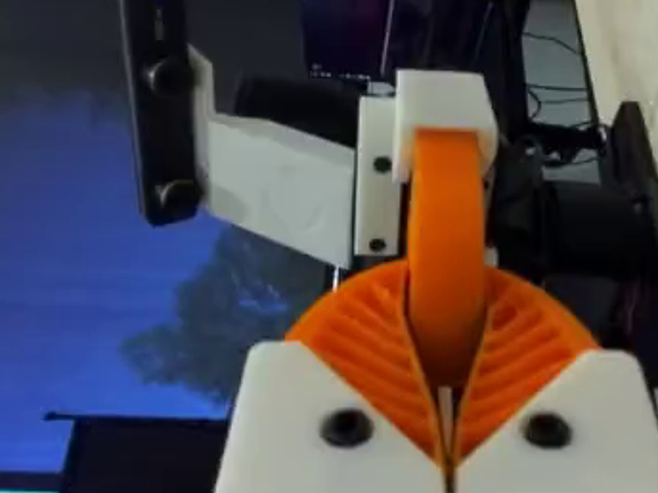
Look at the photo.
Input: Please report the distance between the lens and the surface at x=599, y=23. (in cm) Roughly is fine.
Output: 58
Input: Given the surface at x=113, y=438 and the surface at x=0, y=224, return the one farther from the camera.
Output: surface at x=0, y=224
Input: Estimate how far from the lens the surface at x=50, y=323 is. (in cm) Roughly is fine.
Output: 241
Input: Not the pixel distance, the real one: how far is the surface at x=442, y=312 from the surface at x=113, y=438, in cm? Roughly is fine.
Output: 199
Input: What is the range offset of the surface at x=58, y=467 behind the surface at x=163, y=207, in cm? Roughly is fine.
Output: 183
Input: how far is it the surface at x=599, y=23 to the surface at x=0, y=224
(in cm) Roughly is fine.
Output: 240
